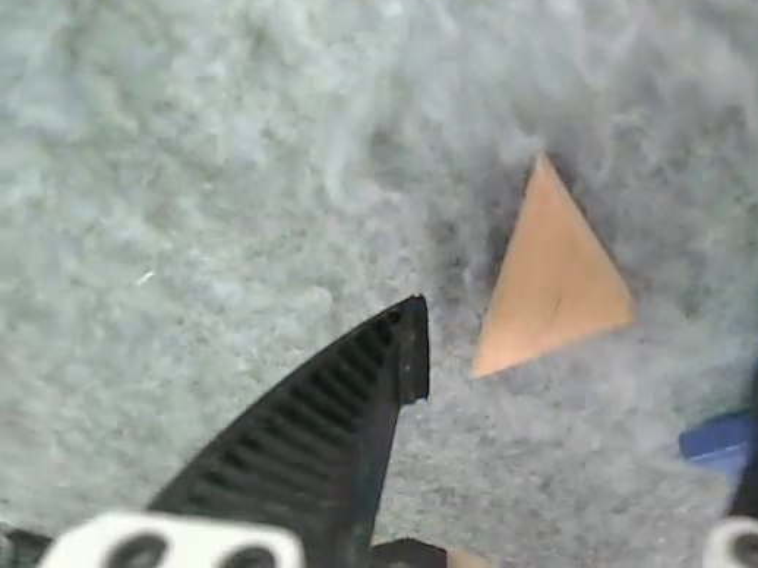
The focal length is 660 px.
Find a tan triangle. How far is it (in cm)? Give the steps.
Position in the image: (561, 290)
Opposite edges: (503, 263), (633, 305)
Span in pixels = √((633 - 503)² + (305 - 263)²) = 137 px
Physical span ≈ 2.5 cm
Distance = focal length × physical span / span in pixels = 660 × 2.5 / 137 = 12.0 cm
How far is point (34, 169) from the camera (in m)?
0.115
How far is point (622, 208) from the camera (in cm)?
11.5
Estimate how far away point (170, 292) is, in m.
0.129
